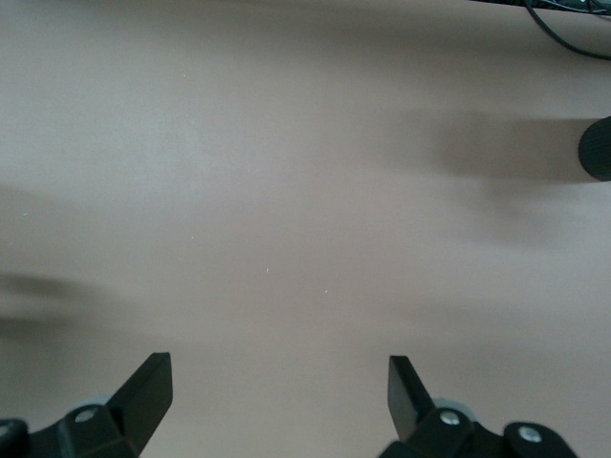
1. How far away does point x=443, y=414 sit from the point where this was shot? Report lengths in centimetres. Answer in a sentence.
Point x=443, y=414 is at a depth of 10.5 cm.
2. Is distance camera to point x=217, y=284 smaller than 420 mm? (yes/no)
No
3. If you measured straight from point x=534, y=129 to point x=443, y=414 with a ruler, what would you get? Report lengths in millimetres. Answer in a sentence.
The distance of point x=534, y=129 from point x=443, y=414 is about 584 mm.
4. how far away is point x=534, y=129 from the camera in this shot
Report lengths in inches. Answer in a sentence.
From the viewpoint of this photo, point x=534, y=129 is 22.0 in away.
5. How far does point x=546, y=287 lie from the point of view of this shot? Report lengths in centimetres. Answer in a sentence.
Point x=546, y=287 is at a depth of 57.2 cm.
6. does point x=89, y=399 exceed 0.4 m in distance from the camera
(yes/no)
Yes
